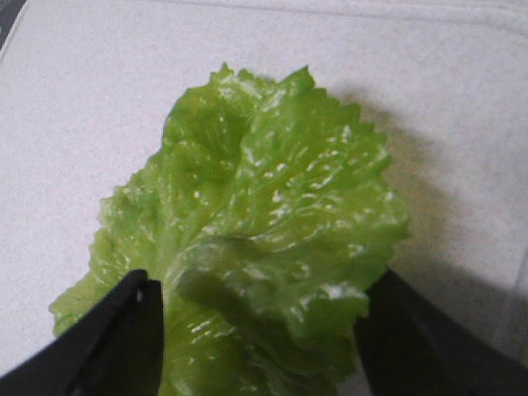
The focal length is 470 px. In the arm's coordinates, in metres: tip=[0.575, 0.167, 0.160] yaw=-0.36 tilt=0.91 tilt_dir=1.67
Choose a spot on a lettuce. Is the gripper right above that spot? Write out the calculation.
Lettuce: at (264, 217)
Going straight down, the gripper lands at: (258, 301)
Offset right in the picture ≈ 0.002 m
Offset up in the picture ≈ 0.021 m
Picture right, in the arm's axes = (cos(yaw), sin(yaw)) = (cos(-0.36), sin(-0.36)) = (0.936, -0.352)
Picture up, in the arm's axes = (-sin(yaw), cos(yaw)) = (0.352, 0.936)
Move = offset right × picture right + offset up × picture up = 0.002 × (0.936, -0.352) + 0.021 × (0.352, 0.936) = (0.009, 0.019) m
Goal = tip + move = (0.575, 0.167) + (0.009, 0.019) = (0.584, 0.186) m
Length of the move = √(0.009² + 0.019²) = 0.021 m
Lined up (within 0.02 m)? 0.021 ≥ 0.02, so no
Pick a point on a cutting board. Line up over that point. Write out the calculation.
Cutting board: at (450, 70)
Going straight down, the gripper lands at: (258, 301)
Offset right in the picture ≈ 0.052 m
Offset up in the picture ≈ 0.063 m
Picture right, in the arm's axes = (cos(yaw), sin(yaw)) = (cos(-0.36), sin(-0.36)) = (0.936, -0.352)
Picture up, in the arm's axes = (-sin(yaw), cos(yaw)) = (0.352, 0.936)
Move = offset right × picture right + offset up × picture up = 0.052 × (0.936, -0.352) + 0.063 × (0.352, 0.936) = (0.071, 0.041) m
Goal = tip + move = (0.575, 0.167) + (0.071, 0.041) = (0.646, 0.208) m
Length of the move = √(0.071² + 0.041²) = 0.082 m
Lined up before moving (within 0.02 m)? 0.082 ≥ 0.02, so no
